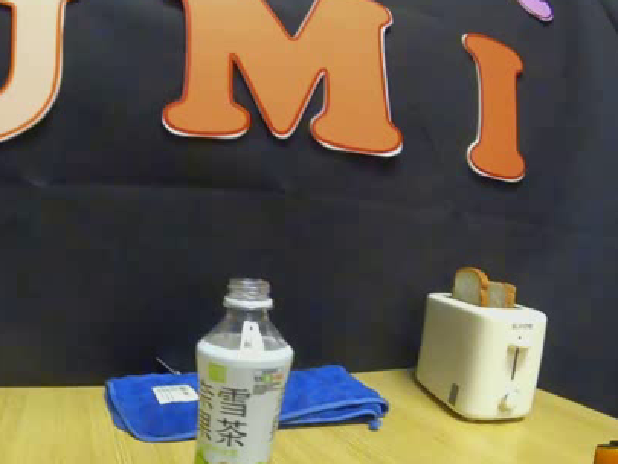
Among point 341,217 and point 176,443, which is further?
point 341,217

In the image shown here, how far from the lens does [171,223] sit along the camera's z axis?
674 millimetres

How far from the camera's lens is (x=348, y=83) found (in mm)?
833

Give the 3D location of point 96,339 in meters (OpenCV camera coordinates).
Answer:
(-0.296, 0.172, 0.623)

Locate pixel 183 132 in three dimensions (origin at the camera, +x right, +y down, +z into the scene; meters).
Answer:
(-0.168, -0.164, 0.674)

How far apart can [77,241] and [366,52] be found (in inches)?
25.50

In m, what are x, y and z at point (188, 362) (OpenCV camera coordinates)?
(-0.175, 0.221, 0.686)

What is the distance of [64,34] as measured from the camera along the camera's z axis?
23.78 inches

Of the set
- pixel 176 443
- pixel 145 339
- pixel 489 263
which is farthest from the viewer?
pixel 489 263

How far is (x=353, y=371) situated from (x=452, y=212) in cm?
40.2

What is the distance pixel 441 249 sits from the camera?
0.944m

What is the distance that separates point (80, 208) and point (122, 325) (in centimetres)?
20.1

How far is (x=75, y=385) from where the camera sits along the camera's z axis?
61.0 centimetres

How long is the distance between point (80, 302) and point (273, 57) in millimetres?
537

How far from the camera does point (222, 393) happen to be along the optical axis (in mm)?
275

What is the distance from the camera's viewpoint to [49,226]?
59.5 cm

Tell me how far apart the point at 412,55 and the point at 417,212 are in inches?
14.40

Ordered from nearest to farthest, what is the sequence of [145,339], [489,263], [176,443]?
[176,443], [145,339], [489,263]

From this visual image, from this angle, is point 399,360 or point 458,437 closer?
point 458,437

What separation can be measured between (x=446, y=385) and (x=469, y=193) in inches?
18.59

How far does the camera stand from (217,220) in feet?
2.319

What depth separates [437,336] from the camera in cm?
76.3

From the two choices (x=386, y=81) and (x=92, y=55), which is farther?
(x=386, y=81)
